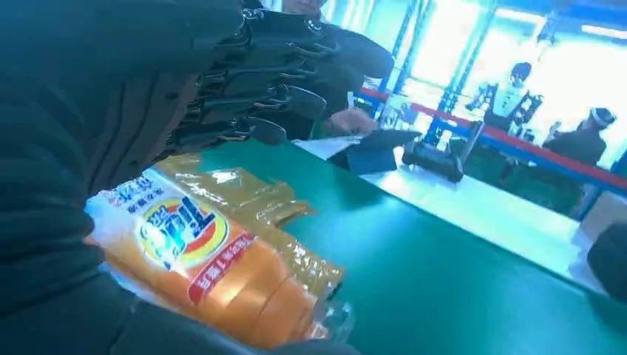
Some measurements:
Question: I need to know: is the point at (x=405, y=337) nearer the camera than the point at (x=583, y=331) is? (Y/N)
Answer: Y

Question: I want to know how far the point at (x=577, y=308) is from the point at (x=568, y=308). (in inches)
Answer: 0.7 inches

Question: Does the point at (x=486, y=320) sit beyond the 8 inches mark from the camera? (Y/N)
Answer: Y

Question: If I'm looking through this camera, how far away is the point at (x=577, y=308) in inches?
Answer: 15.2 inches

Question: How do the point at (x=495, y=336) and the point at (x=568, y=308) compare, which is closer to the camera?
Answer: the point at (x=495, y=336)

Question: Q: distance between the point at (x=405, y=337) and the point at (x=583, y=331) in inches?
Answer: 9.3 inches

